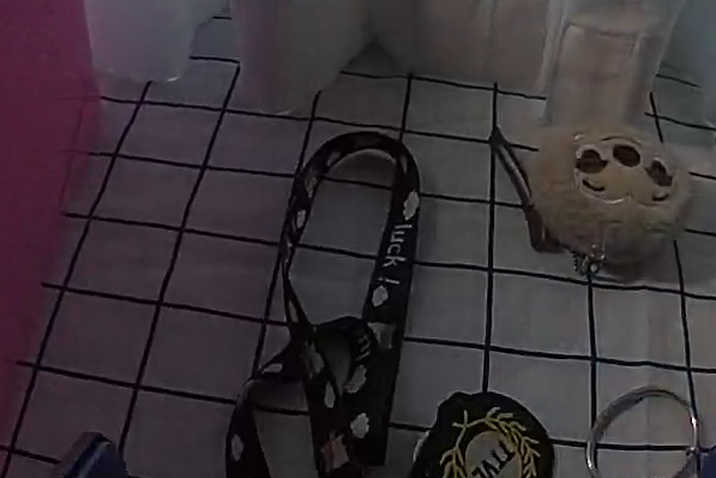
1. If a robot used the beige plush charm's position as its estimate of where the black printed fabric lanyard is, which way would that estimate be off in the image, left or right?
A. right B. left
A.
2. To centre the beige plush charm in the next shot, should the wrist yaw right or left?
A. left B. right
B.
3. Suppose a haze effect is added that grows stronger toward the bottom of the picture; which of the beige plush charm or the black printed fabric lanyard looks hazier?
A. the black printed fabric lanyard B. the beige plush charm
A.
4. Measuring x from the photo's centre, increasing to the left, is the black printed fabric lanyard's horizontal error positive or negative?
A. positive B. negative
B.
5. In OpenGL-style texture coordinates with v = 0 at the bottom of the image, which has the greater v, the black printed fabric lanyard or the beige plush charm?
A. the black printed fabric lanyard B. the beige plush charm
B.
